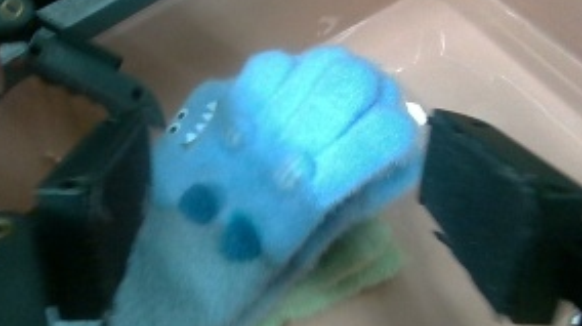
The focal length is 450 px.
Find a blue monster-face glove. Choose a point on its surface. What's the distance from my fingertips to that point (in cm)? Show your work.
Where the fingertips would meet: at (278, 146), depth ~ 11.2 cm
Blue monster-face glove: at (287, 148), depth ~ 14.5 cm
Forward = object depth - fingertip depth = 14.5 - 11.2 = 3.3 cm
Right of the fingertips ~ 0.6 cm
Down from the fingertips ~ 0.3 cm
Total distance = sqrt(forward**2 + right**2 + down**2) = sqrt(3.3**2 + 0.6**2 + 0.3**2) = 3.4 cm
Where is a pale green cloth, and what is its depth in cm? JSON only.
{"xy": [359, 263], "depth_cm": 15.6}
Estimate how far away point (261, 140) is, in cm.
15.1
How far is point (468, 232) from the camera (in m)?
0.09
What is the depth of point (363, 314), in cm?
17.6
